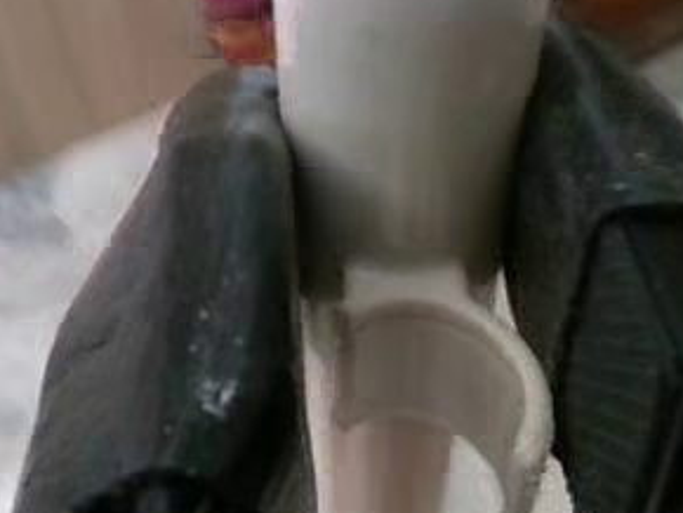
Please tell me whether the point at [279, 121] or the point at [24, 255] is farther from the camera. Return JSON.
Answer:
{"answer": "point at [24, 255]"}
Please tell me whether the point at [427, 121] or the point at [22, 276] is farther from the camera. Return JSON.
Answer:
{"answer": "point at [22, 276]"}
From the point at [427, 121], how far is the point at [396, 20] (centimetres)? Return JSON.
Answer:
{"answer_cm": 0.9}
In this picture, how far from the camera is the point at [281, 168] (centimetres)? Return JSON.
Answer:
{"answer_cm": 7.4}
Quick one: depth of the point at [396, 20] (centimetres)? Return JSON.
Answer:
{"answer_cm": 6.7}
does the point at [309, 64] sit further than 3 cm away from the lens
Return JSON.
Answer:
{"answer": true}
